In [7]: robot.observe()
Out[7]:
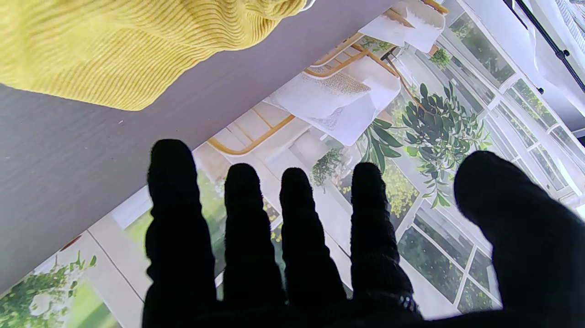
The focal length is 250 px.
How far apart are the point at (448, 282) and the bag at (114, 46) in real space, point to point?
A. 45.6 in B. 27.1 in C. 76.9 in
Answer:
B
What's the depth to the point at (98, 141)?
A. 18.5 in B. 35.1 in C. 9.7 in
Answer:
C
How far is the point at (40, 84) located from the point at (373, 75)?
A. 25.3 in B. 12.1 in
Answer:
A
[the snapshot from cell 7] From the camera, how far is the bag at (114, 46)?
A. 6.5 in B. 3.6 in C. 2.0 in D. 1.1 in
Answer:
A
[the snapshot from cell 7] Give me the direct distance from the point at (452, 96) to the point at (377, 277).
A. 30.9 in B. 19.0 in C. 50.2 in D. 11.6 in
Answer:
A
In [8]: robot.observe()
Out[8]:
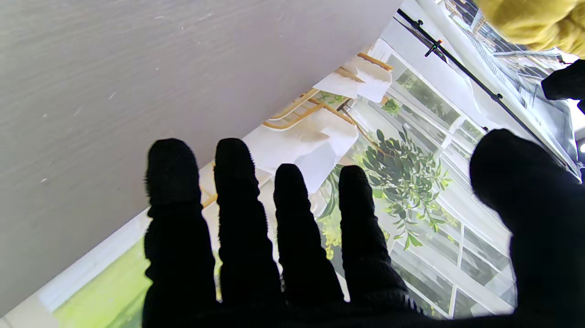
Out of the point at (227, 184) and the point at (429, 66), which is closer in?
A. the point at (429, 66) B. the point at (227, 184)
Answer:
B
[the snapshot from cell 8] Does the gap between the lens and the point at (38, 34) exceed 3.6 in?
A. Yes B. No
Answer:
A
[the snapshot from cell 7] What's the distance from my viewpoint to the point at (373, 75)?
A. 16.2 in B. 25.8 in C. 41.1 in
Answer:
B
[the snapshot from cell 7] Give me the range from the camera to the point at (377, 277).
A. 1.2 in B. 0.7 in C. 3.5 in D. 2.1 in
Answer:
C
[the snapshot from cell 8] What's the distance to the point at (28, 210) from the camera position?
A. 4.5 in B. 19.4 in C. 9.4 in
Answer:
C
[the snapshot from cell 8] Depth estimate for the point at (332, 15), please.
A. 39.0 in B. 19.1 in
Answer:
B
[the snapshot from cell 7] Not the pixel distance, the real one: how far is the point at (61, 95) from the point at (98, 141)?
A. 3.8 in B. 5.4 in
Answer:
A
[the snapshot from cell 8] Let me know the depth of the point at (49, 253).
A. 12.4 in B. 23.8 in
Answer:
A
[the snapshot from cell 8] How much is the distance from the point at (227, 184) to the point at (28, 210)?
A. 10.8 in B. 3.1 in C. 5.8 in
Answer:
A
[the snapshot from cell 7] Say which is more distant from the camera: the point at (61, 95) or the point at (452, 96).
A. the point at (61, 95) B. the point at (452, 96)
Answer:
B
